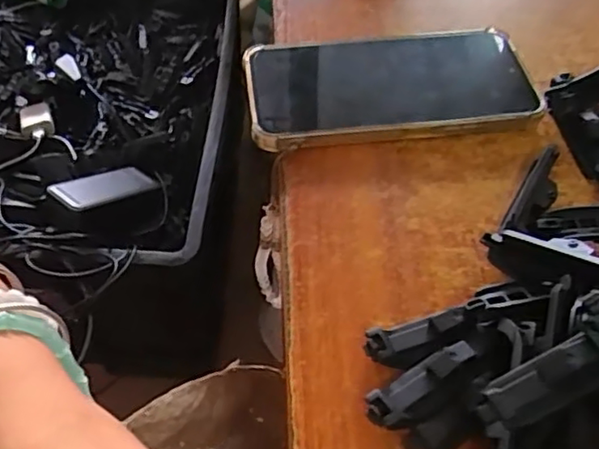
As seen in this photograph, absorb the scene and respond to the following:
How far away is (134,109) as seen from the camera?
843mm

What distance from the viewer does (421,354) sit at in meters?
0.277

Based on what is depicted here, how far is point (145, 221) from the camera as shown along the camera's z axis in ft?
2.309

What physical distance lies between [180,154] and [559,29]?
0.490 metres

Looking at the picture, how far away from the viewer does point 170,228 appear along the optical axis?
72.8cm

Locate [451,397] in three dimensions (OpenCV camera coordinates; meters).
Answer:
(0.062, 0.070, 0.260)

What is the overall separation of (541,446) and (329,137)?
7.44 inches

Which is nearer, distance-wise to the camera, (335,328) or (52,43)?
(335,328)

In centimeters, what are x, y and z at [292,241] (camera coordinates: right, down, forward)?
(-0.4, 0.8, 31.5)

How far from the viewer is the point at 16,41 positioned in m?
0.907

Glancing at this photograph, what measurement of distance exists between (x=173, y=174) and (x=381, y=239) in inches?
19.90

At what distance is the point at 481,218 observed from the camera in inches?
13.06

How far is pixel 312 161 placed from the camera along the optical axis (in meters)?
0.345

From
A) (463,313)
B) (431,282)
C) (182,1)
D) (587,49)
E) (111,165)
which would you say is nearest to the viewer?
(463,313)

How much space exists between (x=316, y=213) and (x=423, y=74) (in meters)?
0.121

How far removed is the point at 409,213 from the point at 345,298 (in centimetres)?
6.3

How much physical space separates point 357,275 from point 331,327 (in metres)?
0.031

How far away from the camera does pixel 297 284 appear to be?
300 mm

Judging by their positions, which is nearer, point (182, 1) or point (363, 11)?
point (363, 11)

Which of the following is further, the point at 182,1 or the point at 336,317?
the point at 182,1

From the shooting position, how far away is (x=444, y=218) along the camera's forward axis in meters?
0.330

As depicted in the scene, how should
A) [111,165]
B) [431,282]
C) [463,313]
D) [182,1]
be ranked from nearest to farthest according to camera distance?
[463,313], [431,282], [111,165], [182,1]

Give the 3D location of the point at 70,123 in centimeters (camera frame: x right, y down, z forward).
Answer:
(-31.4, -13.9, 83.2)
